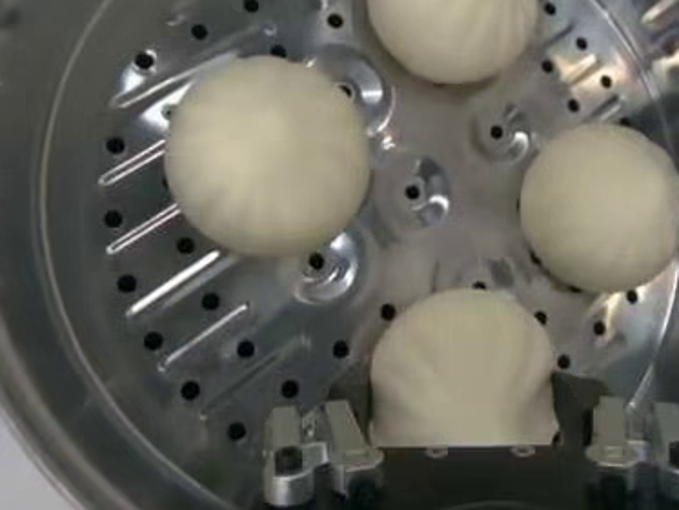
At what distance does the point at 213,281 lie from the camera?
0.243m

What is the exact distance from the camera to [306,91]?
0.217 metres

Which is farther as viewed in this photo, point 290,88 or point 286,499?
point 290,88

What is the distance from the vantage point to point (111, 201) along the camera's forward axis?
240mm

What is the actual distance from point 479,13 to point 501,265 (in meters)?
0.106

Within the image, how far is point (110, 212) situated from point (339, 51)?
0.372 ft

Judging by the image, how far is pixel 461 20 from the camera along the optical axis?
23.2cm

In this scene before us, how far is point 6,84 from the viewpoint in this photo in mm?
203

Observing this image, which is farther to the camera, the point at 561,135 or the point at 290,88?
the point at 561,135

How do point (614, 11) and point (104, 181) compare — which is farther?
point (614, 11)

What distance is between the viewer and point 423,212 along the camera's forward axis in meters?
0.259

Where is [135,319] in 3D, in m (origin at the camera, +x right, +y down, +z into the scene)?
(-0.073, 0.024, 0.235)

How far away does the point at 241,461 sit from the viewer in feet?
0.771

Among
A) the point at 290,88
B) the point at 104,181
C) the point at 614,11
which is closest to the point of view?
the point at 290,88

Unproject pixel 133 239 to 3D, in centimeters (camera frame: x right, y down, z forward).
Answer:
(-7.5, -0.6, 24.0)

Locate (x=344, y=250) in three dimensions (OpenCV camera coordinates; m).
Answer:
(0.003, -0.002, 0.253)

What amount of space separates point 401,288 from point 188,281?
8.4 centimetres

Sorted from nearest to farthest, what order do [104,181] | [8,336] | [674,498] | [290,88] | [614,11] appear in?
[674,498]
[8,336]
[290,88]
[104,181]
[614,11]

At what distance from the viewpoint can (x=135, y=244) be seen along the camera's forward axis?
0.786ft

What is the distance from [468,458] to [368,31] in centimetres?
18.8

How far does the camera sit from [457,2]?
9.02 inches

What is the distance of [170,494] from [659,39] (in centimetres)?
27.7

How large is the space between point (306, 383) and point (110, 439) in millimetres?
78
